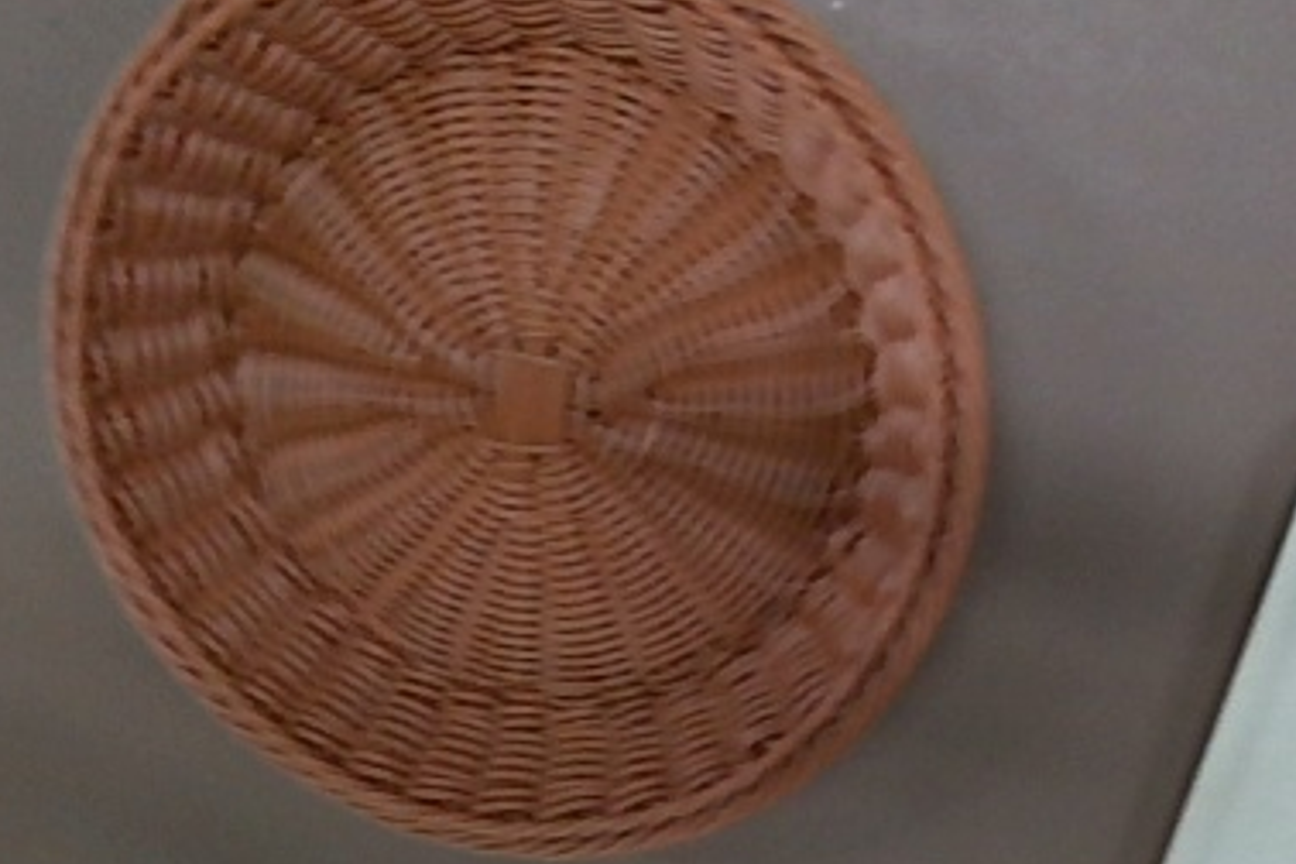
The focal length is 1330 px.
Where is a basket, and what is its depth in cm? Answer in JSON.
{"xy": [516, 372], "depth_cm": 43.9}
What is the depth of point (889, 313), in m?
0.40
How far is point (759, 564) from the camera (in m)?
0.45
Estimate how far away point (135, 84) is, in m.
0.38
